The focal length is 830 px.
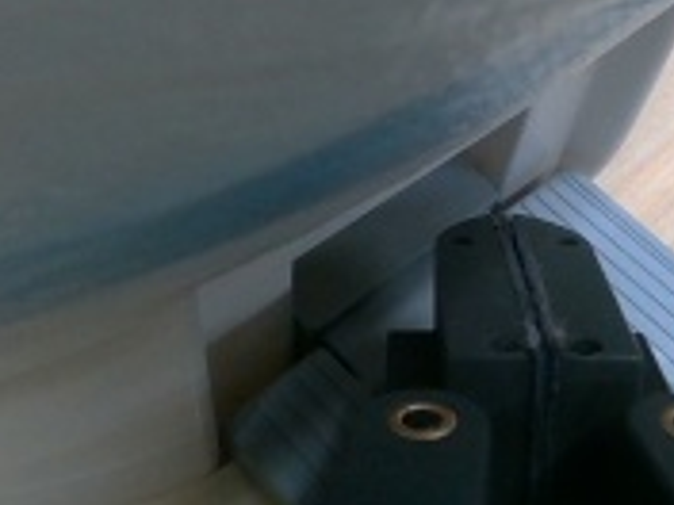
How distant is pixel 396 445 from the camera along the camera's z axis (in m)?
0.066

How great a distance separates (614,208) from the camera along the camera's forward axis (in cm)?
12.5

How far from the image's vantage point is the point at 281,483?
94 mm

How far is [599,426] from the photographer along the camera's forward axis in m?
0.075

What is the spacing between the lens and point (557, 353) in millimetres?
74

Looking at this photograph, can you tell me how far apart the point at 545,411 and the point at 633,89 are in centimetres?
7.3

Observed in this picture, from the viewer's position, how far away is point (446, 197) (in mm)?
124

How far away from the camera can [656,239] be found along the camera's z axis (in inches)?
5.10

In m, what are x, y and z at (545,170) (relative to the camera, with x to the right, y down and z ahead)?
(0.034, -0.013, 0.132)

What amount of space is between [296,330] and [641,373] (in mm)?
43

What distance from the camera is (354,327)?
10.4 cm

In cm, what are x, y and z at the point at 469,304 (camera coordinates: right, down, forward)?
(1.4, 0.5, 8.4)

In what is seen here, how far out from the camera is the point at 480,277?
0.089 m

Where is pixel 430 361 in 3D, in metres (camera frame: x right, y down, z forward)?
(0.010, 0.011, 0.086)

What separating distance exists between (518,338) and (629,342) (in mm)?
10
